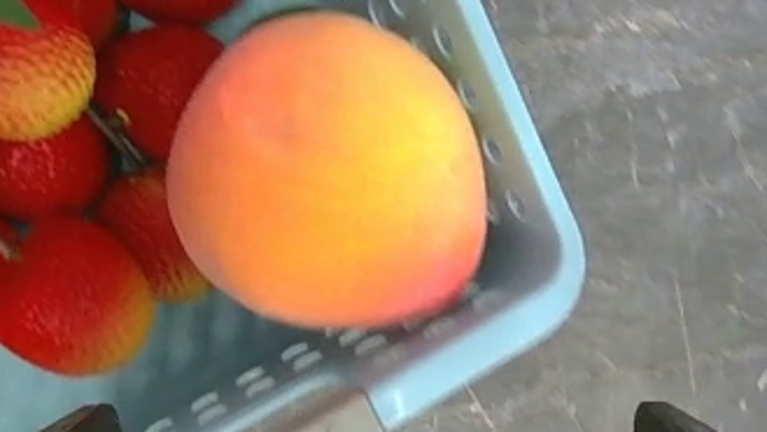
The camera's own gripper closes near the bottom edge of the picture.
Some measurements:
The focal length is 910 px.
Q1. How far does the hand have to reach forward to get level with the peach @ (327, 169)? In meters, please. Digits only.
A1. 0.066

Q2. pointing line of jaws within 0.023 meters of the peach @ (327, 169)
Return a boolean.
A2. True

